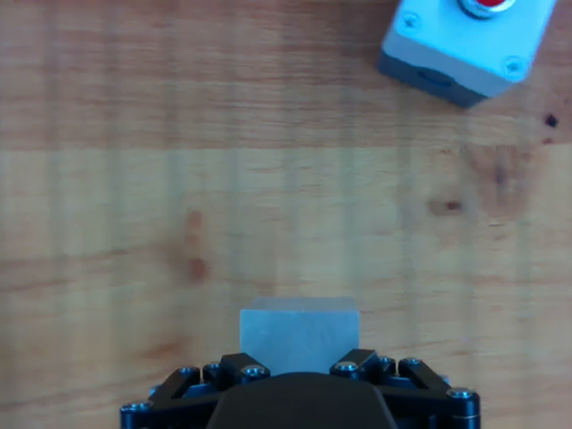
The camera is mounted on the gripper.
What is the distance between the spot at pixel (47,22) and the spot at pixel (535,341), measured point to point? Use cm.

Measured point to point, the spot at pixel (47,22) and the spot at pixel (535,341) are 40.1cm apart.

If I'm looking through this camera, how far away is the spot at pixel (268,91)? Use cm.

From the viewpoint of this photo, the spot at pixel (268,91) is 37.1cm away.

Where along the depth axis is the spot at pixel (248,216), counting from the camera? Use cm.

Measured from the camera, the spot at pixel (248,216) is 37.3cm away.

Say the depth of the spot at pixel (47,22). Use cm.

Along the camera's viewing axis, the spot at pixel (47,22) is 37.2cm out.

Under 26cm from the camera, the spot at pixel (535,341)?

no

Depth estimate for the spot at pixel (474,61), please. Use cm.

The camera sees the spot at pixel (474,61) at a depth of 28.5cm.

